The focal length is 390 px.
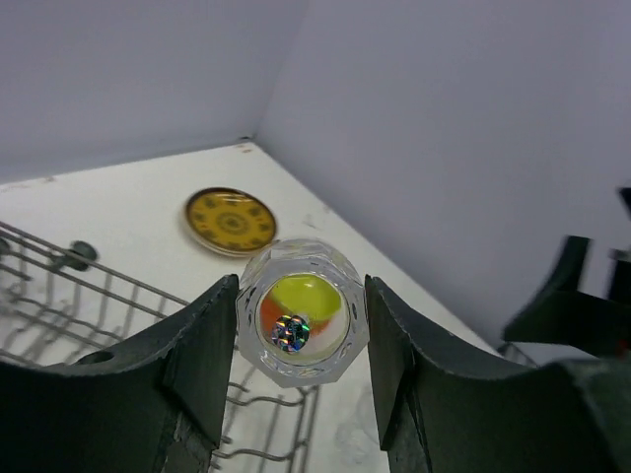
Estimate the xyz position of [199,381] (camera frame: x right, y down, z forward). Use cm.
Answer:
(-2.3, 2.6, 7.1)

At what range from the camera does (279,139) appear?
914mm

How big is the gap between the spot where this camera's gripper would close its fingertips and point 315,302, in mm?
7

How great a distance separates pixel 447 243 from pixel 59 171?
0.69m

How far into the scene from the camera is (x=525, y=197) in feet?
2.22

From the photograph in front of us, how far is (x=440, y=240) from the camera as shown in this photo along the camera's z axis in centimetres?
78.2

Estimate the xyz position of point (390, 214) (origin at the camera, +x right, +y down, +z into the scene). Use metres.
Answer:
(0.147, -0.053, 0.820)

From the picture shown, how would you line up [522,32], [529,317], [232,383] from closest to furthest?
1. [232,383]
2. [529,317]
3. [522,32]

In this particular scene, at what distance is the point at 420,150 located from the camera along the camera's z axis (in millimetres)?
747

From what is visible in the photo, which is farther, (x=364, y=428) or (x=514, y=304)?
(x=514, y=304)

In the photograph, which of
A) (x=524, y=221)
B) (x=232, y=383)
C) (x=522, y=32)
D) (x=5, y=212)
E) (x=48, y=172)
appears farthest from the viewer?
(x=524, y=221)

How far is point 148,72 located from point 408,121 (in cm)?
46.4

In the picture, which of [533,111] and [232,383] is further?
[533,111]

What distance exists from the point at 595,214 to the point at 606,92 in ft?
0.62

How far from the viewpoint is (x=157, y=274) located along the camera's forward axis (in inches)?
20.15

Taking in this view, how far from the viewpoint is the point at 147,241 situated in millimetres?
544

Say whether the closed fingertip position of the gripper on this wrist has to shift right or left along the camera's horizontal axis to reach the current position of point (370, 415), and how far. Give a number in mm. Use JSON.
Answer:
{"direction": "right", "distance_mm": 17}

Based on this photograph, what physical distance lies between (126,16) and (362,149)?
47.3 cm

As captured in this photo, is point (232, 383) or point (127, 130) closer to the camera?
point (232, 383)

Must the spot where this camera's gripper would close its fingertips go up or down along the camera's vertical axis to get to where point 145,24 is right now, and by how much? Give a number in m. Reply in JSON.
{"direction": "up", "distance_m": 0.326}

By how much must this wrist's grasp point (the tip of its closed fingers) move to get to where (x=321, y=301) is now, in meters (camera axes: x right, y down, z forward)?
(0.008, 0.000, 0.005)

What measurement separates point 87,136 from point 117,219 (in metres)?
0.14

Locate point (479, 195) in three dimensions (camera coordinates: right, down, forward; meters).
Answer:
(0.295, -0.082, 0.715)

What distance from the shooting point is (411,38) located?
0.70 meters

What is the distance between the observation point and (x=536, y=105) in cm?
62.5

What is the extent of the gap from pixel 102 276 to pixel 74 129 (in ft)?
0.78

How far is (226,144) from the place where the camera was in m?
0.85
